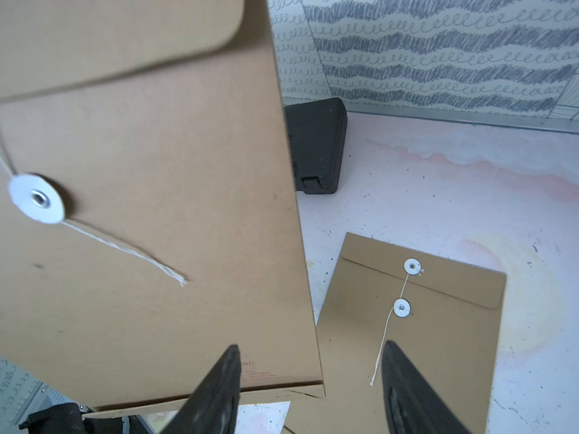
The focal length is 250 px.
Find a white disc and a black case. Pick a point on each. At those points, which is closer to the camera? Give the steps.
White disc: at (35, 195), depth ≈ 11.6 cm
Black case: at (317, 120), depth ≈ 50.6 cm
Comparison: 11.6 < 50.6
Closer to the camera: white disc
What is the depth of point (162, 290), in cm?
15.1
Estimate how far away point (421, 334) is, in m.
0.35
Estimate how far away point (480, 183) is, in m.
0.41
